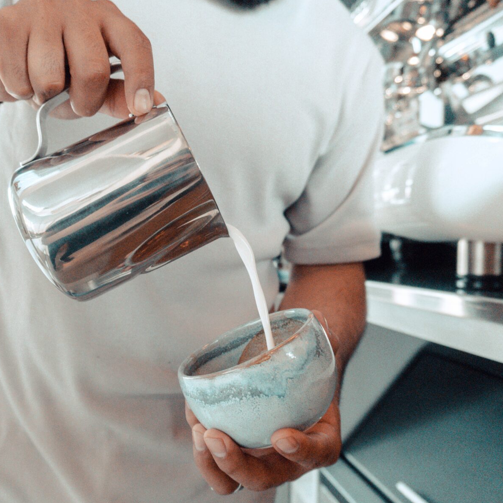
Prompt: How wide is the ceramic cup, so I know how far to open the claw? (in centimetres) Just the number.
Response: 8.8

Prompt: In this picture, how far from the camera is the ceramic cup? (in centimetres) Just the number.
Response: 36.2

